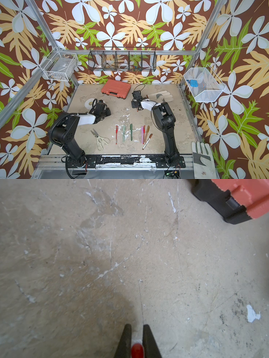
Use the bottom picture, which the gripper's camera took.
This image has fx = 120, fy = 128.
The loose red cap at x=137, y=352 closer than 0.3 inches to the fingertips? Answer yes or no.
No.
